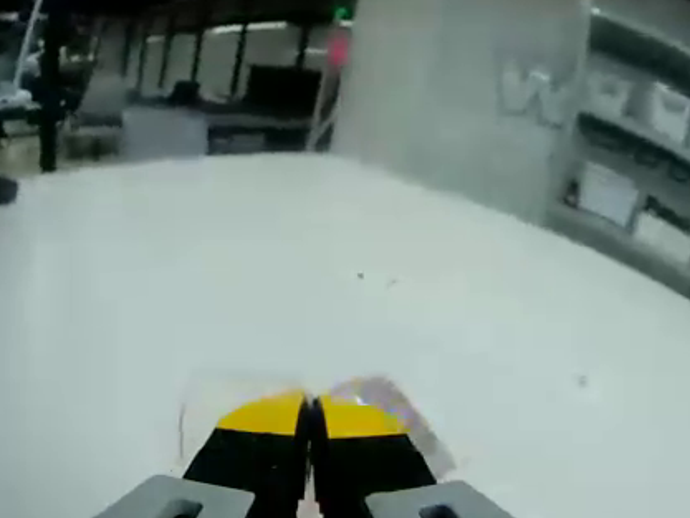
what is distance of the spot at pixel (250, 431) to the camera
3.2 inches
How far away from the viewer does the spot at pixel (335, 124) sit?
101.6 inches
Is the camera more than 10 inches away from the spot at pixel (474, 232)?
Yes
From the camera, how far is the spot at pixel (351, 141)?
100.9 inches
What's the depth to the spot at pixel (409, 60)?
86.0 inches
